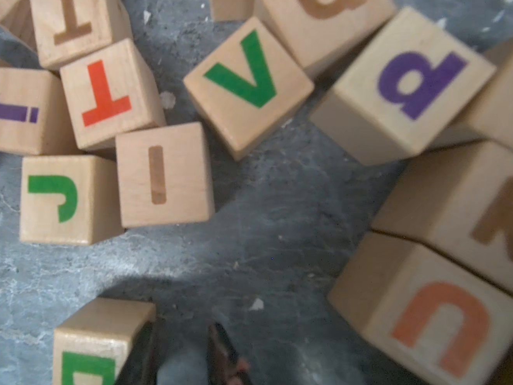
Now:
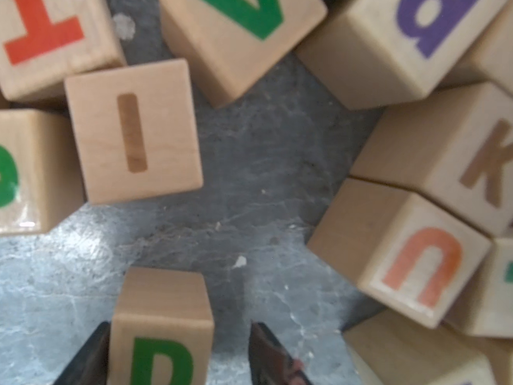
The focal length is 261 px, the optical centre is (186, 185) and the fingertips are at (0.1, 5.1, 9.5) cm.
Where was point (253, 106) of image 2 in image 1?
[270, 160]
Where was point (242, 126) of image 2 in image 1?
[260, 176]
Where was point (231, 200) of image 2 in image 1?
[248, 242]
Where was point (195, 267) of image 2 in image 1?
[213, 303]
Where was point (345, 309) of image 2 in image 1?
[378, 381]
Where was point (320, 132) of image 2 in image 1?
[336, 186]
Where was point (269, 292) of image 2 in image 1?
[288, 343]
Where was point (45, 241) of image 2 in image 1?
[92, 261]
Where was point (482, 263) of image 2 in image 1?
out of view
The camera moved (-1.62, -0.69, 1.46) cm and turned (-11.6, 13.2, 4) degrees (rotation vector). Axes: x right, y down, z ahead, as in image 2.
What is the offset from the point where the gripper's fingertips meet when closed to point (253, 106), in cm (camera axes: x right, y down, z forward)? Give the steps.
In image 1: (270, 160)
Lens distortion: small
Without the rotation = (270, 160) rotated by (11.6, -13.2, -4) degrees = (205, 103)
Disparity in x = 205 - 253 = -48 px
Pixels from centre = 205 - 186 = 19 px
Depth = (focal length × move right - pixels from centre × move ahead) / disparity = (261 × (-1.62) - 19 × 1.46) / (-48) = (-422.82 - 27.74) / (-48) = -450.56 / (-48) = 9.4 cm
Right of the camera ≈ 2.4 cm
Down from the camera ≈ -2.6 cm
From the fingertips = (right, down, depth) - fingertips = (2.4, -2.6, 9.4) - (0.1, 5.1, 9.5) = (2.3, -7.7, -0.1) cm
Is that point where the fingertips would close? no
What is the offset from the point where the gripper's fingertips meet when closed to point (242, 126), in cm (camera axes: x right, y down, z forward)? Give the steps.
In image 1: (260, 176)
Lens distortion: small
Without the rotation = (260, 176) rotated by (11.6, -13.2, -4) degrees = (196, 120)
Disparity in x = 196 - 242 = -46 px
Pixels from centre = 196 - 186 = 10 px
Depth = (focal length × move right - pixels from centre × move ahead) / disparity = (261 × (-1.62) - 10 × 1.46) / (-46) = (-422.82 - 14.6) / (-46) = -437.42 / (-46) = 9.5 cm
Right of the camera ≈ 2.1 cm
Down from the camera ≈ -2.0 cm
From the fingertips = (right, down, depth) - fingertips = (2.1, -2.0, 9.5) - (0.1, 5.1, 9.5) = (2.0, -7.1, 0.0) cm
Is that point where the fingertips would close? no
